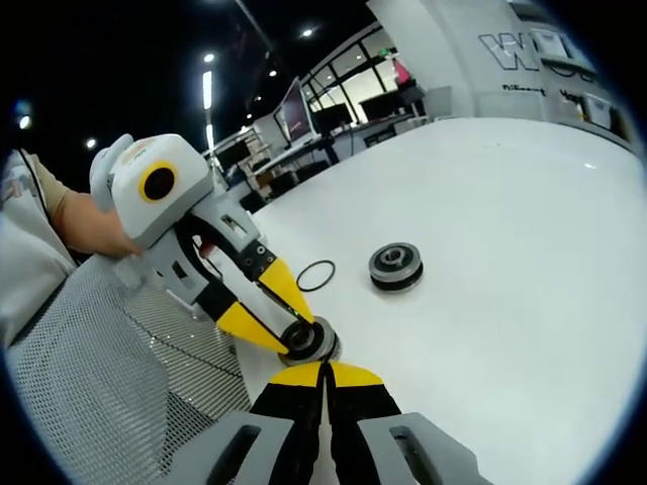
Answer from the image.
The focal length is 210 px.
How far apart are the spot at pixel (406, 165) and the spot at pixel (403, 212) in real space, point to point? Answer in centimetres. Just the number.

20.9

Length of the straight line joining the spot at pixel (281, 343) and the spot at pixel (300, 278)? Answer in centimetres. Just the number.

10.0

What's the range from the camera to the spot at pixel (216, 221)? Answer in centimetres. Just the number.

13.5

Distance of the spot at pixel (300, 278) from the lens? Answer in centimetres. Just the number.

22.7

